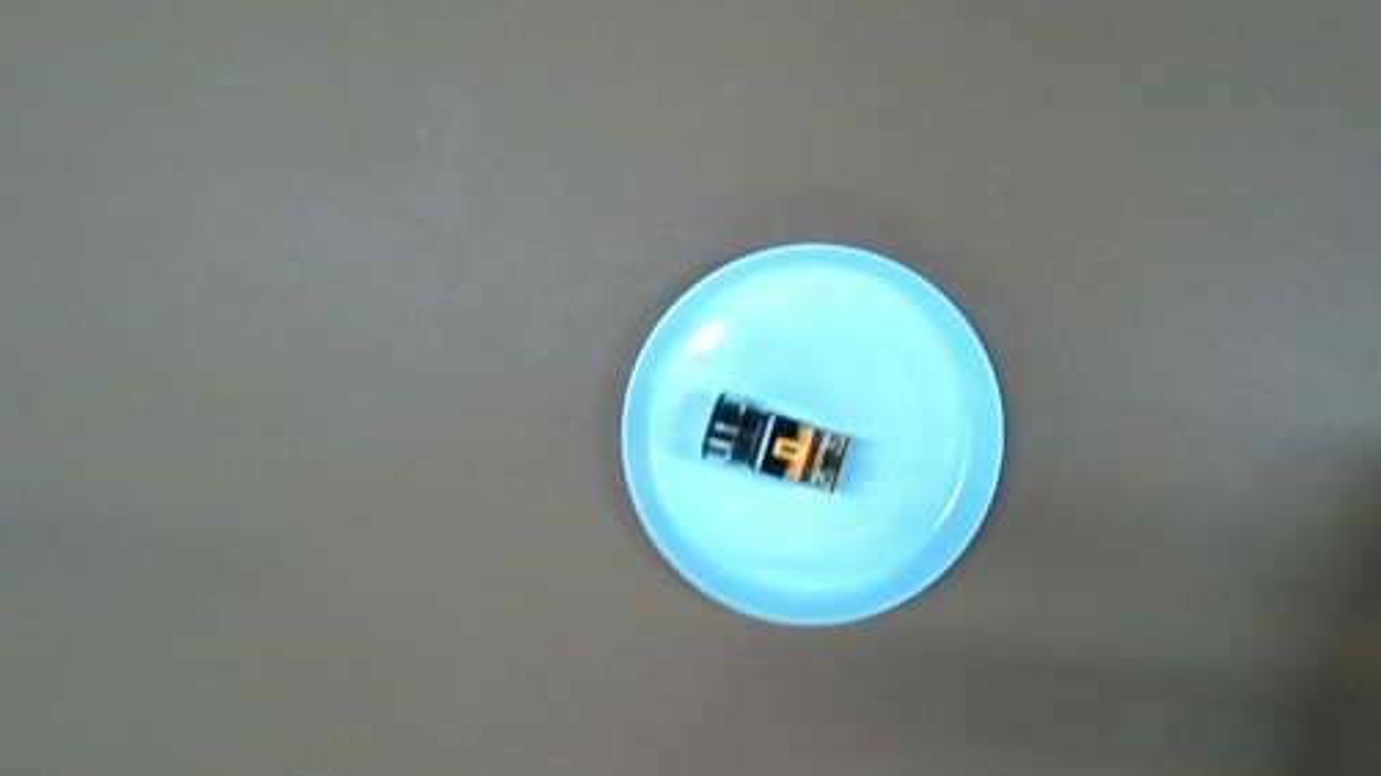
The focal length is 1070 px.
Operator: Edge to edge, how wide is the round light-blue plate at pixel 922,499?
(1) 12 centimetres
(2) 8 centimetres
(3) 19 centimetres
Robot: (3)
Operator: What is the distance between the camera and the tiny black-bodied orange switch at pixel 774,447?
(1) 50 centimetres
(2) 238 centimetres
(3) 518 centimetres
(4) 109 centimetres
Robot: (1)
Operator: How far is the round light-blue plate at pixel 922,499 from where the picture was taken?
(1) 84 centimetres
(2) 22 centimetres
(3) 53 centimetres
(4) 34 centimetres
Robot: (3)
